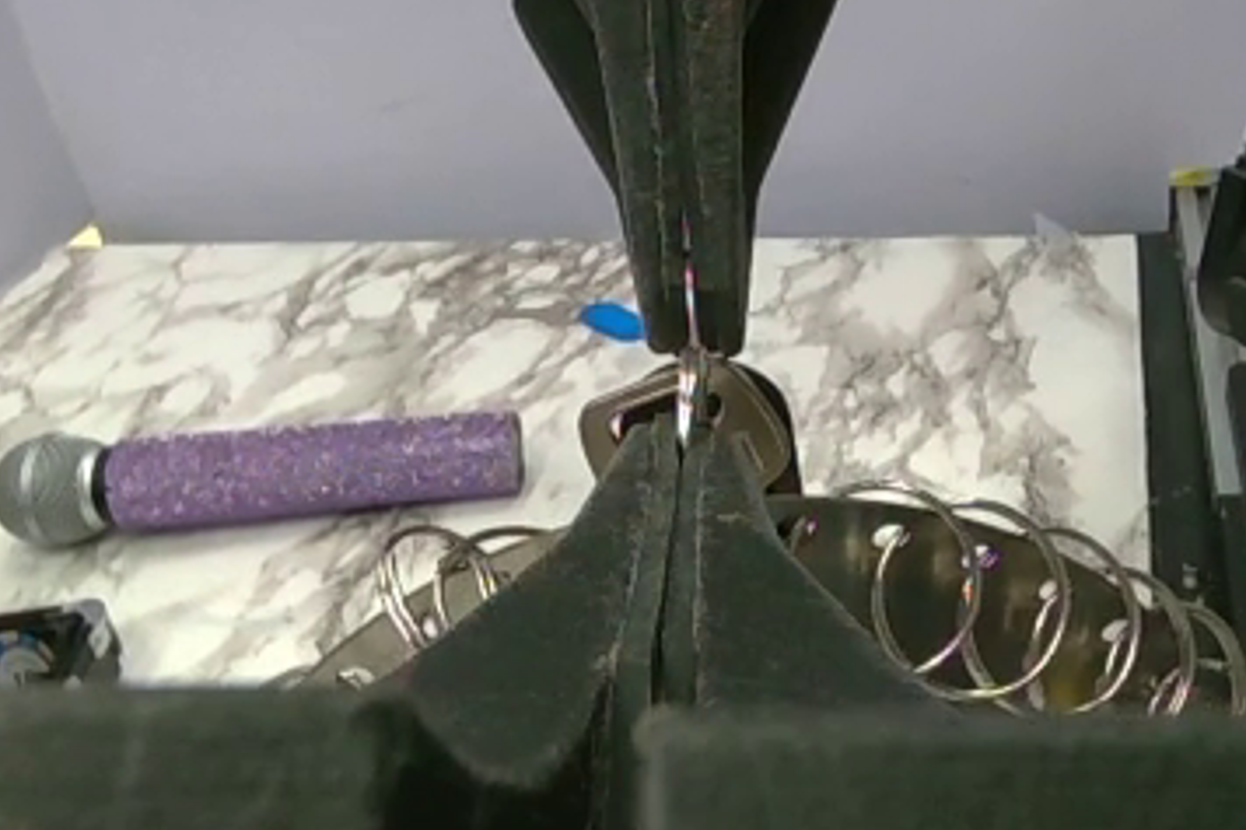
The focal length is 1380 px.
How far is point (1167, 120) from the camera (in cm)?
78.9
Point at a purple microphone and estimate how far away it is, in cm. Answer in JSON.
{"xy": [267, 474], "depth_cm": 60.5}
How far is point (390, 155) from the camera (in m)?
0.908
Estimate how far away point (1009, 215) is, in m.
0.835
